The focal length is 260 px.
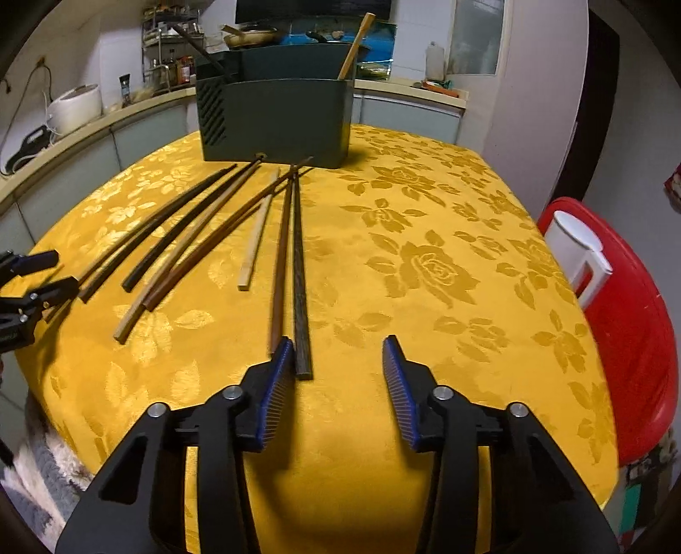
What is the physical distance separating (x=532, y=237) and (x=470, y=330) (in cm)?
19.1

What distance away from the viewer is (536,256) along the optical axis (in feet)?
0.70

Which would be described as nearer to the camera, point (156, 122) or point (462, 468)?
point (462, 468)

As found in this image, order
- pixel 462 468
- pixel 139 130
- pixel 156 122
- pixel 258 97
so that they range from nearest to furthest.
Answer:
pixel 462 468 < pixel 258 97 < pixel 139 130 < pixel 156 122

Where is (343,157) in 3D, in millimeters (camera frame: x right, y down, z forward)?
(8, -161, 320)

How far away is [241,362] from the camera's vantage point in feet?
0.40

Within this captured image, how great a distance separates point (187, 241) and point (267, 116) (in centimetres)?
19.3

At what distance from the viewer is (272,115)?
0.27 meters

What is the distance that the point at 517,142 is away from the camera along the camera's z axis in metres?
0.58

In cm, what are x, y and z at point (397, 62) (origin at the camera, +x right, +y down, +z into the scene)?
(33.2, -120.4, 105.7)

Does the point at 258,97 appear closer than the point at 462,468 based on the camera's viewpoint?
No

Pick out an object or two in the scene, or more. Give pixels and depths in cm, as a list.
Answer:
- dark chopstick [300, 298]: 15.2 cm
- dark green utensil holder [277, 119]: 27.1 cm
- brown chopstick [279, 277]: 16.6 cm

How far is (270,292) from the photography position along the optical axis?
0.518 ft

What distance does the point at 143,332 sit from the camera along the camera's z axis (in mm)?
126

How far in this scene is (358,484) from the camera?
8.5 centimetres

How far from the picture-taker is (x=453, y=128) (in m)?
0.83

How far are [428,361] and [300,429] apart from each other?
0.07m

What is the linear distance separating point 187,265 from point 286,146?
8.25 inches
